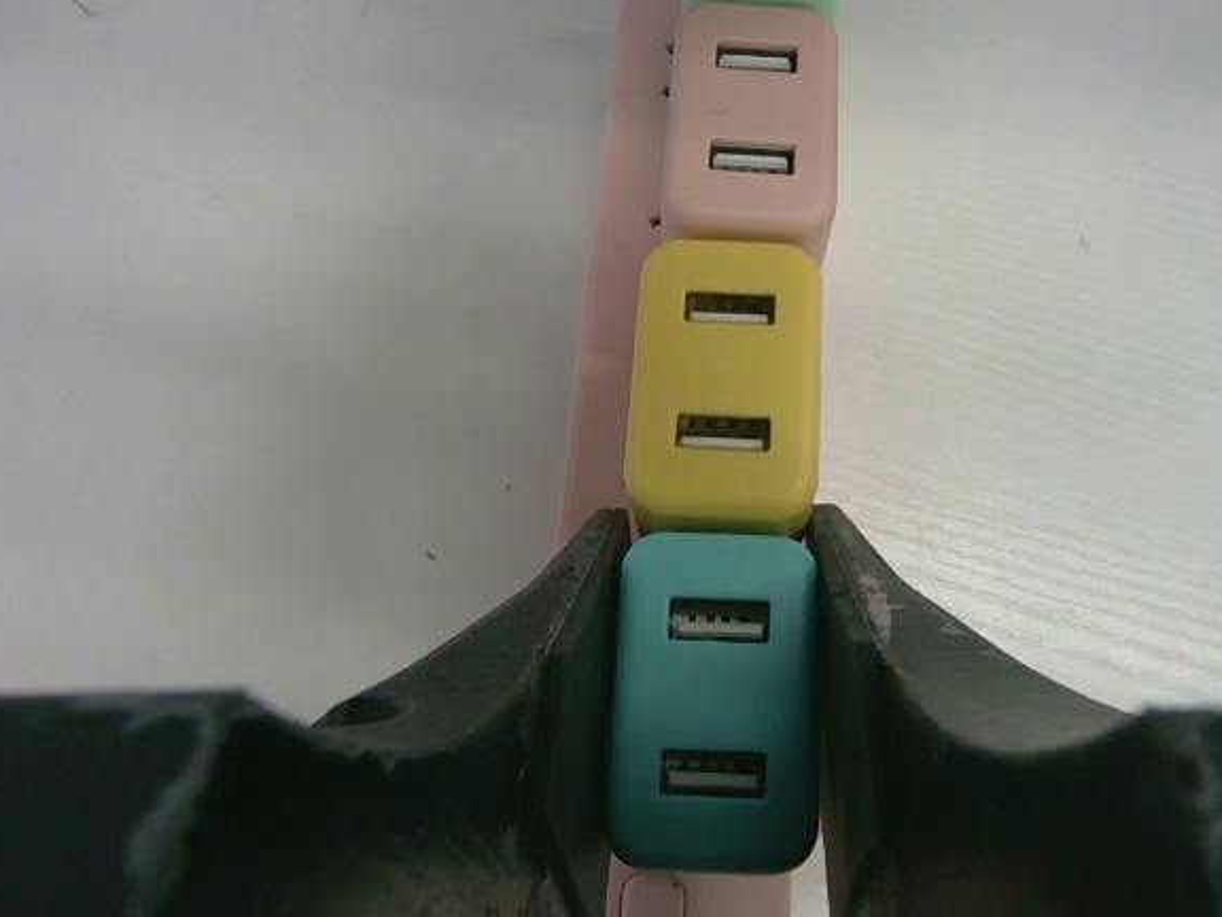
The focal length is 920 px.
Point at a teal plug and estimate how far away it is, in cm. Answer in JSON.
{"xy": [713, 705], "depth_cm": 10.8}
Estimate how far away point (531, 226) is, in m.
0.210
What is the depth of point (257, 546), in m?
0.185
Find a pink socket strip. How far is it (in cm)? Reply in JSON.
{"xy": [752, 111], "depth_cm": 13.6}
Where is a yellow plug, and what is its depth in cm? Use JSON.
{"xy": [720, 459], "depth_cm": 11.9}
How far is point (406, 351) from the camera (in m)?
0.199
